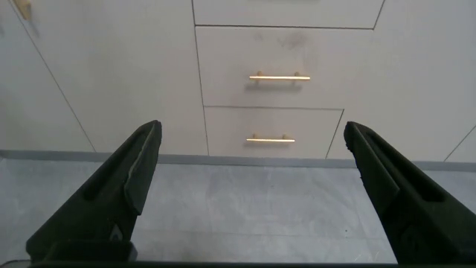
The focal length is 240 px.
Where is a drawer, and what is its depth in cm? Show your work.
Position in the image: (308, 126)
Edge pixels: (207, 131), (333, 134)
Size in the image = sqrt((333 - 207)**2 + (134 - 131)**2) = 126 px
True size ~ 38.7 cm
Depth = focal length * true size / size in the image = 240 * 38.7 / 126 = 73.7 cm
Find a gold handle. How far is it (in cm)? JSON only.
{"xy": [256, 77], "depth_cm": 59.6}
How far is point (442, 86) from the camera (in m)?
0.627
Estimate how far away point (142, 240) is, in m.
0.722
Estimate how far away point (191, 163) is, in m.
0.930
